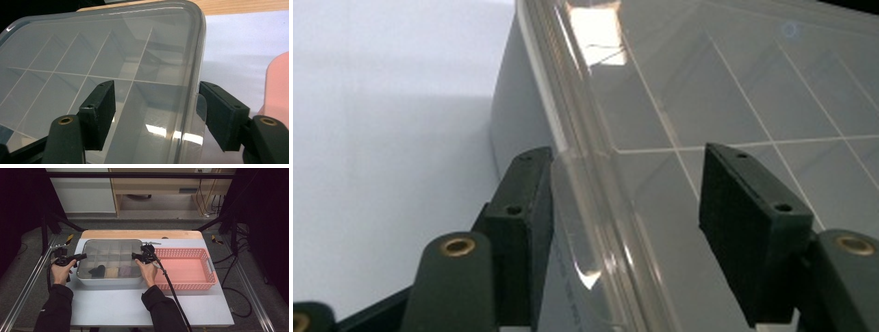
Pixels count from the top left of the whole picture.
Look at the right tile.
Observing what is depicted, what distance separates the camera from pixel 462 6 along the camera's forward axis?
9.51 inches

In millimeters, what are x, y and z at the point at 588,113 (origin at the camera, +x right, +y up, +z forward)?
(1, 12, 95)

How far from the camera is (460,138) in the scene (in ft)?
0.63

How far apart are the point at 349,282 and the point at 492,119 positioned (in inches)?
3.43

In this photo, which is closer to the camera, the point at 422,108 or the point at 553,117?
the point at 553,117

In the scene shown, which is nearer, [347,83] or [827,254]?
[827,254]

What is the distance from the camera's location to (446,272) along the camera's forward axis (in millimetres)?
62

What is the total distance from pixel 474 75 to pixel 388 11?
5.9 cm

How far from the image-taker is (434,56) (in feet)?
0.69

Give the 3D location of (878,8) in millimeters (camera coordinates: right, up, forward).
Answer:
(853, 461, 1153)

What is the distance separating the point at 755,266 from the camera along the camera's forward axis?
7.8 centimetres

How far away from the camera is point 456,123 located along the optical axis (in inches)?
7.68

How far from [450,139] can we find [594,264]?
130 mm

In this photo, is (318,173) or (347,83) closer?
(318,173)

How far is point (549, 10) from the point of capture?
117 mm

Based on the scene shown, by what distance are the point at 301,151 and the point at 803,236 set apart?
0.18 m

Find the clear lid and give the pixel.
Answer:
[749,91]

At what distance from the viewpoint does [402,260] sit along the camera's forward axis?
0.15 m
